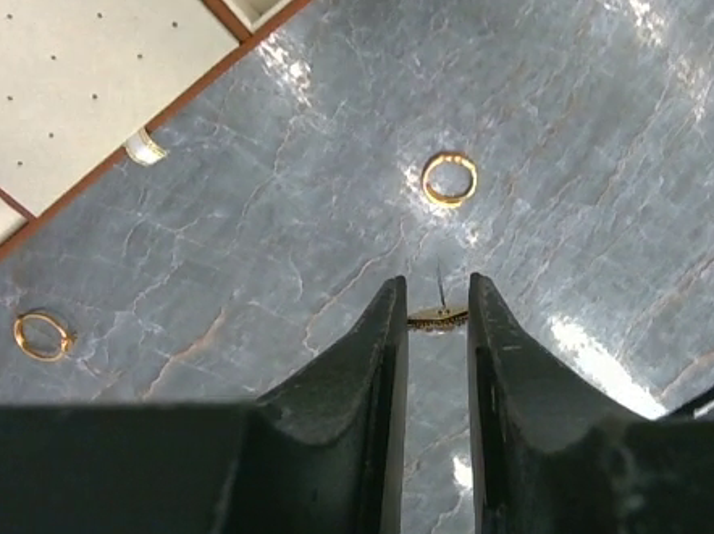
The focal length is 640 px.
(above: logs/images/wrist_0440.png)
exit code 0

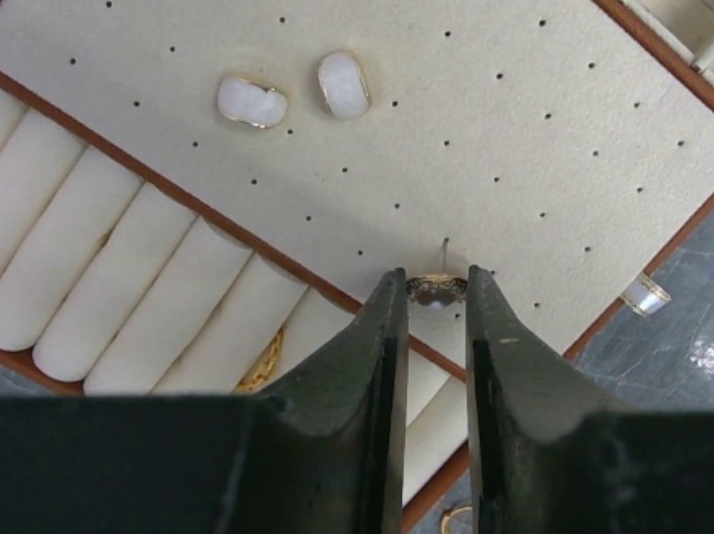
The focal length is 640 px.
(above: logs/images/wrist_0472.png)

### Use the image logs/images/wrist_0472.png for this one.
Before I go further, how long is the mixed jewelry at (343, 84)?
Based on the photo, the length of the mixed jewelry at (343, 84) is estimated at 14 mm.

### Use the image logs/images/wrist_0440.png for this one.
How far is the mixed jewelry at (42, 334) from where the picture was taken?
The distance between the lens and the mixed jewelry at (42, 334) is 244 mm.

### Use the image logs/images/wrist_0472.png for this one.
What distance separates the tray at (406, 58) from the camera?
The distance from the camera to the tray at (406, 58) is 136 mm.

